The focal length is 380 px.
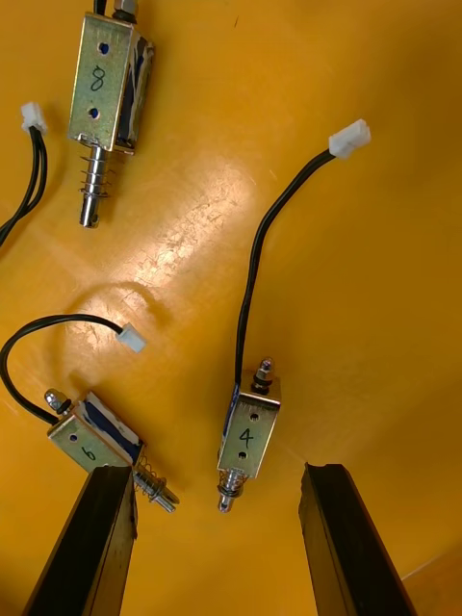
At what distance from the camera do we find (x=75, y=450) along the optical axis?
123 millimetres

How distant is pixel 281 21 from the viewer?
0.10 m

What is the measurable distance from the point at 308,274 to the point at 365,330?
0.084ft

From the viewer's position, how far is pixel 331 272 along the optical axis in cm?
11.6

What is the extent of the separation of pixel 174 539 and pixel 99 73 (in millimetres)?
164

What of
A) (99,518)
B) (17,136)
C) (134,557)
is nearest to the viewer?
(99,518)

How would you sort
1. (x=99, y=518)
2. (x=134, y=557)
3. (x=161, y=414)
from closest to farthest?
(x=99, y=518), (x=161, y=414), (x=134, y=557)

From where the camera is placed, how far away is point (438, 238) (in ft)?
0.36

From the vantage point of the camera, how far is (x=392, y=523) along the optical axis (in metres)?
0.14

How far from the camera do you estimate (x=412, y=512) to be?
0.14 meters

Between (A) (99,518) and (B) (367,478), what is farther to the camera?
(B) (367,478)

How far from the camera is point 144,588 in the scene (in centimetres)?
16.0

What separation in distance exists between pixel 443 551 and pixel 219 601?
9.1 cm

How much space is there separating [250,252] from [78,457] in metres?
0.09

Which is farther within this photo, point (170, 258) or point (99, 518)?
point (170, 258)

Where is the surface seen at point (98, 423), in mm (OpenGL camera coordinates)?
(-41, -42, -126)

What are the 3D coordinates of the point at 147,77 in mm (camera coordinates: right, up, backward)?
(-21, 62, -105)

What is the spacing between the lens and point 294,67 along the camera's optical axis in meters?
0.10

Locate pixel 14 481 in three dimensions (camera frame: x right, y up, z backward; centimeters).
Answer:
(-8.3, -7.4, -15.1)

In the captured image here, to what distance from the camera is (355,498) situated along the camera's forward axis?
0.09 meters

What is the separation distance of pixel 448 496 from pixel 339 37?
151mm

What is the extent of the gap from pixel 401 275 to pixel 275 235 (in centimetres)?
4.0

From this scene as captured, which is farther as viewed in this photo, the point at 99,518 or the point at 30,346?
the point at 30,346
